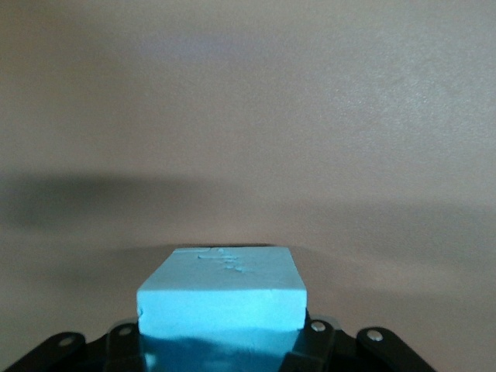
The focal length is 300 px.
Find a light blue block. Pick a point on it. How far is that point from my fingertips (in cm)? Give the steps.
Where the fingertips would meet: at (230, 296), depth ≈ 16.4 cm
Light blue block: at (221, 309), depth ≈ 10.7 cm
Ahead = object depth - fingertip depth = 10.7 - 16.4 = -5.7 cm
Right of the fingertips ≈ 0.1 cm
Down from the fingertips ≈ -1.6 cm
Distance = √(ahead² + right² + down²) = √((-5.7)² + 0.1² + (-1.6)²) = 5.9 cm
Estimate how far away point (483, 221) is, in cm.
17.3
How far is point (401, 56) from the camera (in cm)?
16.2
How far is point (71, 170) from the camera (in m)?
0.178
